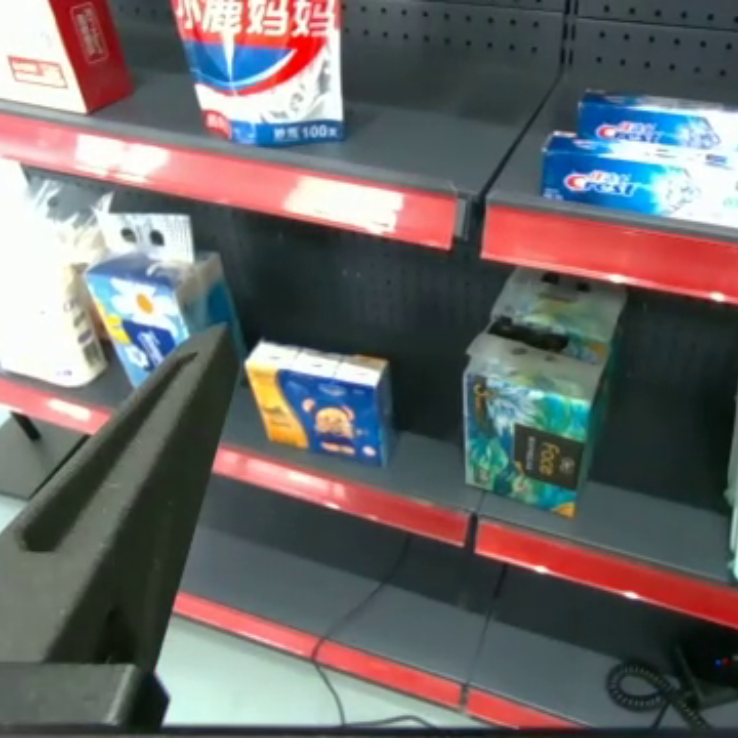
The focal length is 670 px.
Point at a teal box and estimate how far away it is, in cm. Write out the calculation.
Position in the image: (162, 300)
Endpoints: (107, 326), (229, 290)
Size in the image = sqrt((229 - 107)^2 + (326 - 290)^2) = 127 px
Actual size: about 15.1 cm
Distance = focal length * actual size / size in the image = 670 * 15.1 / 127 = 79.7 cm
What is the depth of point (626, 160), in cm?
46.7
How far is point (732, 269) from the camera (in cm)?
46.0
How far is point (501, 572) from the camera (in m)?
1.093
